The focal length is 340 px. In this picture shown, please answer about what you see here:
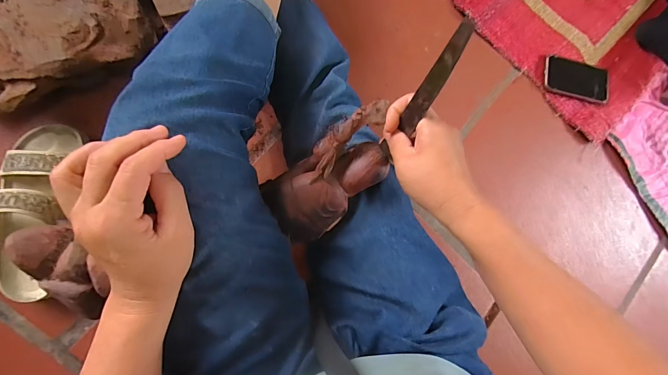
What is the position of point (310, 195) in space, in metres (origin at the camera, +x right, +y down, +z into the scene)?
(-0.025, 0.009, 0.364)

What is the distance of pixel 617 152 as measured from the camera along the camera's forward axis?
69.9 cm

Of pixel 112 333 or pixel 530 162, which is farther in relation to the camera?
pixel 530 162

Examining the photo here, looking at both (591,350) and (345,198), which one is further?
(345,198)

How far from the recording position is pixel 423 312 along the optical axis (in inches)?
14.84

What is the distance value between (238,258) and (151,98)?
0.495 feet

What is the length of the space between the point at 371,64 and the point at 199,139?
1.361ft

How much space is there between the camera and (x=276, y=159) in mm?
549

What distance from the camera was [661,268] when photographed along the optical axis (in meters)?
0.726

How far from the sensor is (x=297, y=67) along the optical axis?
451 mm

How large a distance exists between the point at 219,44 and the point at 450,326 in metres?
0.385

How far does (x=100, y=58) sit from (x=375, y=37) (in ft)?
1.392

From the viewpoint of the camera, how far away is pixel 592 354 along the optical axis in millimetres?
255

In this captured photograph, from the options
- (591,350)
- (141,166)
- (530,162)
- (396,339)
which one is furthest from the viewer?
(530,162)

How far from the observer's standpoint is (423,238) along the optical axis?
415 millimetres

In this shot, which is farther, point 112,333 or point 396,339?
point 396,339

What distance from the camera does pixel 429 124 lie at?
0.982 feet

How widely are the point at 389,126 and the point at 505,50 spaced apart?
486mm

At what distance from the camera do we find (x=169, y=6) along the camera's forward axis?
1.415 ft

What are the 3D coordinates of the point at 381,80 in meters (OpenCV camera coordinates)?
(0.084, -0.192, 0.602)

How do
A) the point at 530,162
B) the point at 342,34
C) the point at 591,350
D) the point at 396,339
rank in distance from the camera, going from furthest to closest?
the point at 530,162
the point at 342,34
the point at 396,339
the point at 591,350

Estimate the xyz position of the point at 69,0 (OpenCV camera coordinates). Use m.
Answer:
(-0.319, -0.226, 0.405)

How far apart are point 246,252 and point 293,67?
0.896 feet
